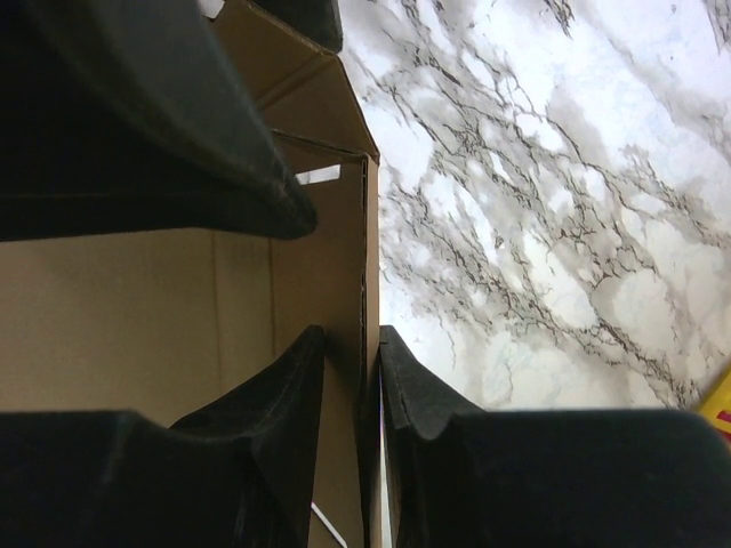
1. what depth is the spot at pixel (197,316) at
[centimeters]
18.8 cm
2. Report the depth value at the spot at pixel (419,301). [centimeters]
22.4 cm
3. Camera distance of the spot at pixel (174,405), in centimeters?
18.9 cm
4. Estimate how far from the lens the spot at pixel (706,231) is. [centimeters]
29.0 cm
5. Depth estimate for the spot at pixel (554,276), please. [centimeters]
25.1 cm
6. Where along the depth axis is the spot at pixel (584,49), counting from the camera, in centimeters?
24.2 cm
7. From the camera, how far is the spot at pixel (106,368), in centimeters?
17.7 cm
